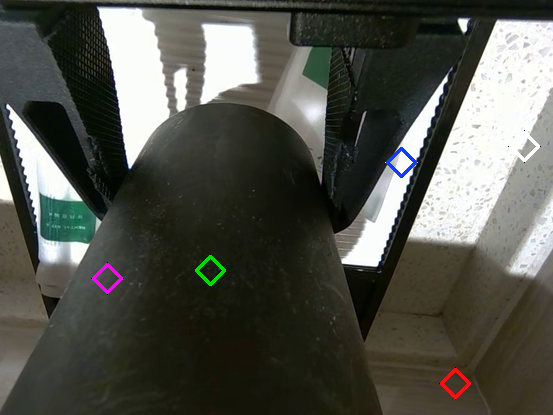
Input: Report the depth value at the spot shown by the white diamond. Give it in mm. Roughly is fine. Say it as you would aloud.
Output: two hundred forty-eight millimetres
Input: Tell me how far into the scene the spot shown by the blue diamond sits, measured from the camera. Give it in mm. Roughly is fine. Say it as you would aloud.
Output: one hundred eighty-two millimetres
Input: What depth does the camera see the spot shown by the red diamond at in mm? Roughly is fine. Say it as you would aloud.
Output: two hundred ninety-nine millimetres
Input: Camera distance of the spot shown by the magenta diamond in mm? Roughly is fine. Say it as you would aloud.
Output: seventy millimetres
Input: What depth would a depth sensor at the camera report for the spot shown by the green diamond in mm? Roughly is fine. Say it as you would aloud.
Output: sixty-nine millimetres
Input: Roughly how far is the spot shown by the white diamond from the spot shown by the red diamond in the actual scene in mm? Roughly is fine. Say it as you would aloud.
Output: one hundred eighty-six millimetres
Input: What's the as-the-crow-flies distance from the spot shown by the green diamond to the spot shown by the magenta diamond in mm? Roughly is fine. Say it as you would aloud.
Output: twenty millimetres
